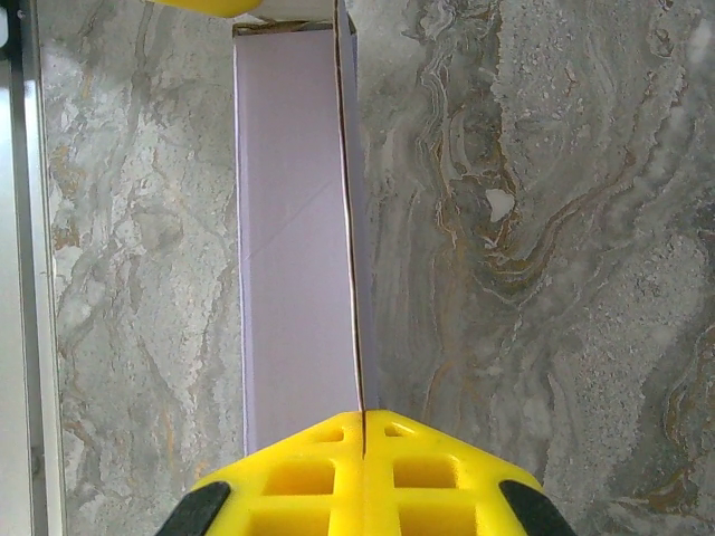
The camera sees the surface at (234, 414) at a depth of 10.4 in.
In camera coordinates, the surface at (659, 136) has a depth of 11.2 in.
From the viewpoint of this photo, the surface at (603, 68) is 11.5 in away.
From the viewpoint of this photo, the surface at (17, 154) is 11.5 in away.
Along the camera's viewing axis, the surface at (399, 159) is 11.2 in out.
